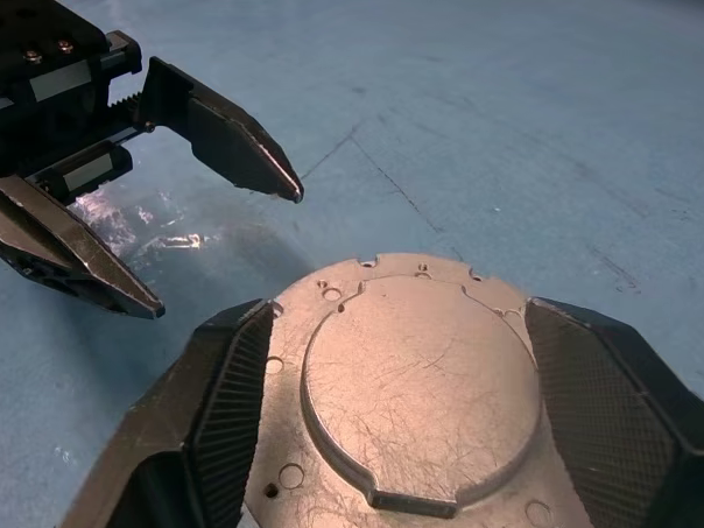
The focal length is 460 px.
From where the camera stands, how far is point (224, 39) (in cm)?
37.1

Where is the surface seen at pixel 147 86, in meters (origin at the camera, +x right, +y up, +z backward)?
(-0.074, 0.064, -0.164)

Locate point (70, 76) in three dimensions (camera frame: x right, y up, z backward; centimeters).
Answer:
(-8.9, 5.9, -14.2)

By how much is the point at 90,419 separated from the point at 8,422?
2.8 centimetres

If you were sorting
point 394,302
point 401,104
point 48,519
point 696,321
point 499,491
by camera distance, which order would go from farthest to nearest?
point 401,104 → point 696,321 → point 48,519 → point 394,302 → point 499,491

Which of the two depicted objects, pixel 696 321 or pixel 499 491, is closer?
pixel 499 491

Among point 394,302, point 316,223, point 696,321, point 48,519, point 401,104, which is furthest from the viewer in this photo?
point 401,104

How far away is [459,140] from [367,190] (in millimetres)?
65

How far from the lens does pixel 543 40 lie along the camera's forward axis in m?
0.333

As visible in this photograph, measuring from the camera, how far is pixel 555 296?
0.581ft

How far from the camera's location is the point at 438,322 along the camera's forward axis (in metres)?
0.105

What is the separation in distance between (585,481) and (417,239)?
132 mm

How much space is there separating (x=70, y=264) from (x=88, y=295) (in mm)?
11

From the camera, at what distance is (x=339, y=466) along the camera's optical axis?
0.091 metres

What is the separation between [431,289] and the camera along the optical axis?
11.1cm

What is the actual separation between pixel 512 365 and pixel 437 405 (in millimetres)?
19

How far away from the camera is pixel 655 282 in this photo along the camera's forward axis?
0.178 m

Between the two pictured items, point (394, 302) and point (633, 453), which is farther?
point (394, 302)

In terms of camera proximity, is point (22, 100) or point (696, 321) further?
point (696, 321)

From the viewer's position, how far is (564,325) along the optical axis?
0.294ft

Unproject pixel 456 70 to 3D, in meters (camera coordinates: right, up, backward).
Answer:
(0.070, 0.130, -0.307)

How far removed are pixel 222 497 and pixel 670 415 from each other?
0.214 ft

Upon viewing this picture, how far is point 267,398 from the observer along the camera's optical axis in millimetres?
105
